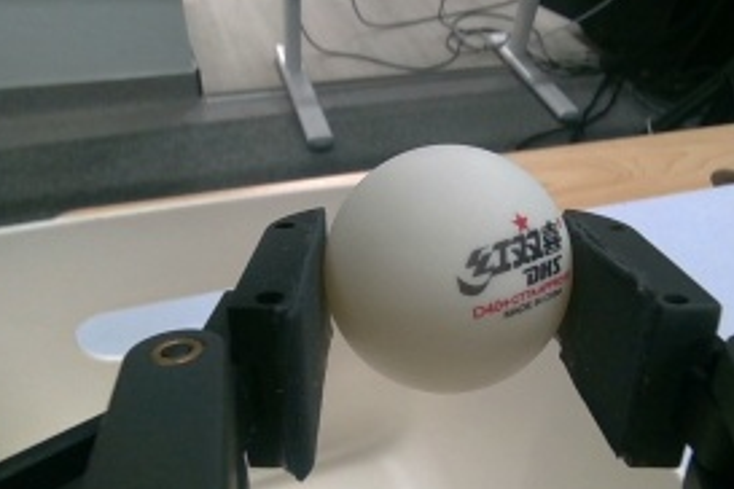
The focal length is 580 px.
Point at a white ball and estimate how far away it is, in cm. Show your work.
Location: (447, 270)
Edges: (449, 146), (449, 390)
Apparent span = 390 - 146 = 244 px
Real span ~ 4.4 cm
Distance = focal length * real span / apparent span = 580 * 4.4 / 244 = 10.5 cm
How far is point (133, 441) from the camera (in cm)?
6.1
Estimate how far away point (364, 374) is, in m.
0.246
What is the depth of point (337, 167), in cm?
150.6
